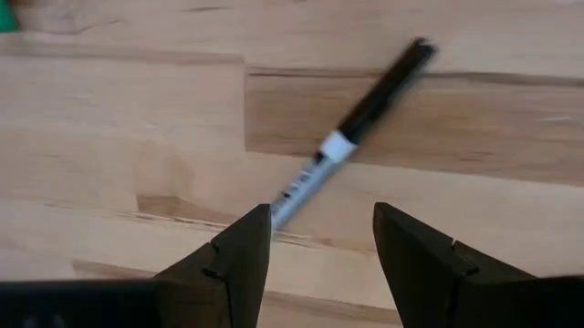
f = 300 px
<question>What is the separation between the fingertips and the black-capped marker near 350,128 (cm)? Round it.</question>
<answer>4</answer>
